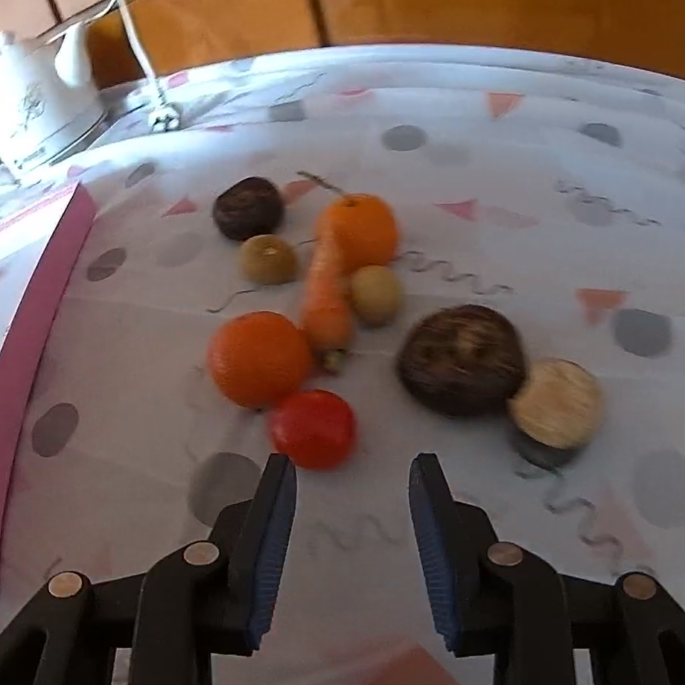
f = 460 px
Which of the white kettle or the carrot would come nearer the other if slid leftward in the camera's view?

The carrot

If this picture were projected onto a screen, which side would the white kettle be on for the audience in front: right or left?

Left

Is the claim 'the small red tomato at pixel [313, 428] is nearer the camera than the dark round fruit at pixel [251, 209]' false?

No

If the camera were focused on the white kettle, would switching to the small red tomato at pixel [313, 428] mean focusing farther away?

No

